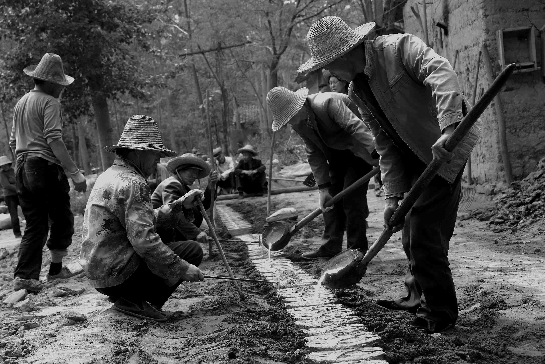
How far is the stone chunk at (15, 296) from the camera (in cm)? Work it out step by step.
Edge pixels: (2, 302), (27, 291)
Physical size ≈ 24.9 cm
Size in the image = √((27 - 2)² + (302 - 291)²) = 27 px
Focal length ≈ 500 px
Distance from the camera = focal length · physical size / size in the image = 500 · 24.9 / 27 = 461.1 cm
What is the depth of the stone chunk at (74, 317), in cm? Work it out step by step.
Edge pixels: (64, 313), (85, 319)
Physical size ≈ 15.6 cm
Size in the image = √((85 - 64)² + (319 - 313)²) = 22 px
Distance from the camera = focal length · physical size / size in the image = 500 · 15.6 / 22 = 354.5 cm
